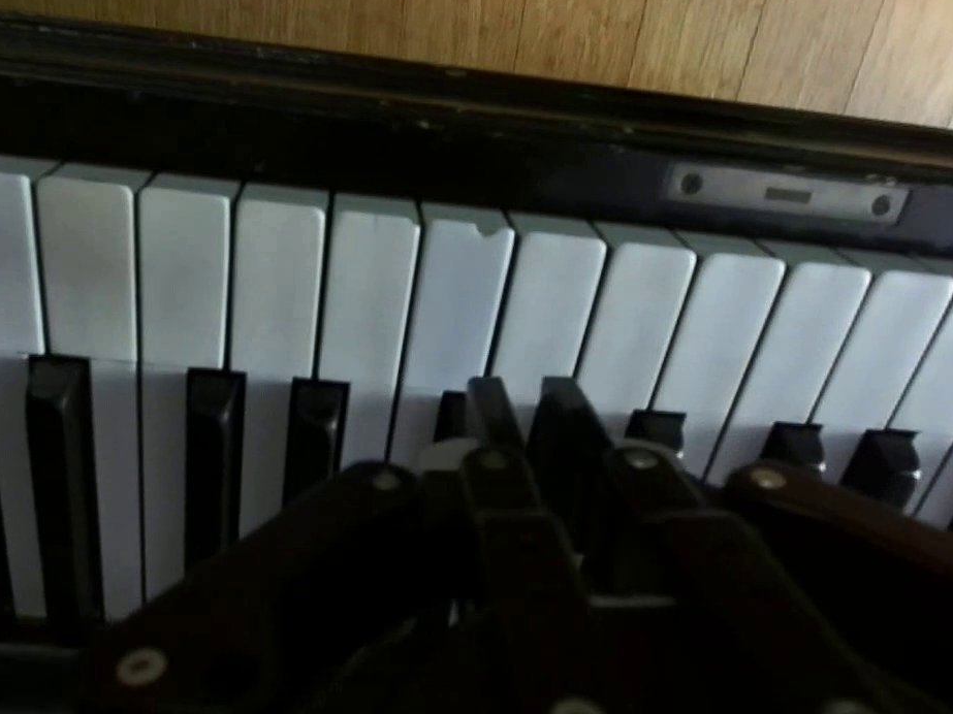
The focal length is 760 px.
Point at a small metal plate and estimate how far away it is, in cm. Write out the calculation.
Pixel: (703, 184)
Opposite edges: (668, 180), (902, 206)
Apparent span = √((902 - 668)² + (206 - 180)²) = 235 px
Real span ≈ 6.6 cm
Depth = focal length · real span / apparent span = 760 · 6.6 / 235 = 21.3 cm
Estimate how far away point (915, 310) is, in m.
0.199
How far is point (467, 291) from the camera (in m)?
0.193
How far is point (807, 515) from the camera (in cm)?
11.1
